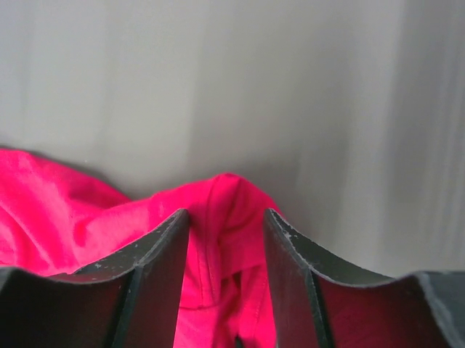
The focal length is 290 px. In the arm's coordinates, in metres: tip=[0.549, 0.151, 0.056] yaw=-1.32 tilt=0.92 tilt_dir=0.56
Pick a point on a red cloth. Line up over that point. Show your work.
Red cloth: at (63, 219)
Where the gripper would land: (225, 215)
Offset right in the picture ≈ -0.134 m
Offset up in the picture ≈ -0.013 m
Picture right, in the arm's axes = (cos(yaw), sin(yaw)) = (cos(-1.32), sin(-1.32)) = (0.248, -0.969)
Picture up, in the arm's axes = (-sin(yaw), cos(yaw)) = (0.969, 0.248)
Move = offset right · picture right + offset up · picture up = -0.134 · (0.248, -0.969) + (-0.013) · (0.969, 0.248) = (-0.046, 0.127) m
New position = tip + move = (0.549, 0.151) + (-0.046, 0.127) = (0.503, 0.278) m
Length of the move = √((-0.046)² + 0.127²) = 0.135 m
Lined up before the move (within 0.02 m)? 0.135 ≥ 0.02, so no
